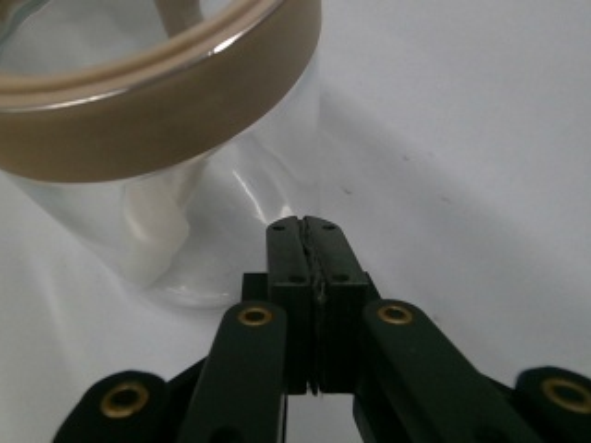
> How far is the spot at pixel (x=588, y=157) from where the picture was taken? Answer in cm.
15.3 cm, roughly.
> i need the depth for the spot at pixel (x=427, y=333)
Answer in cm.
6.7 cm from the camera.
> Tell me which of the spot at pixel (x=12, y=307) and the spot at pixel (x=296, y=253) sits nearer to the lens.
The closer one is the spot at pixel (x=296, y=253).
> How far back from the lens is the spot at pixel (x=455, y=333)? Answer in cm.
Its depth is about 12.7 cm.
